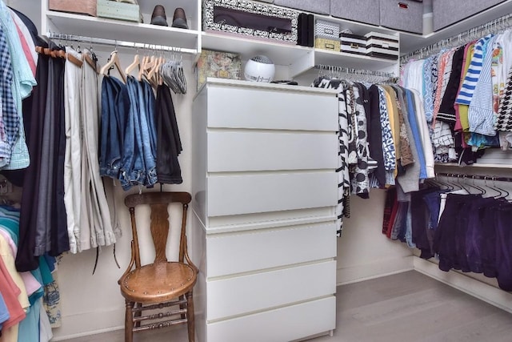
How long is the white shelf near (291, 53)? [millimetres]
1311
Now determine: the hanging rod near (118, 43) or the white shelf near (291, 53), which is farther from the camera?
white shelf
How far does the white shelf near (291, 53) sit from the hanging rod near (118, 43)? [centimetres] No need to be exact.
108
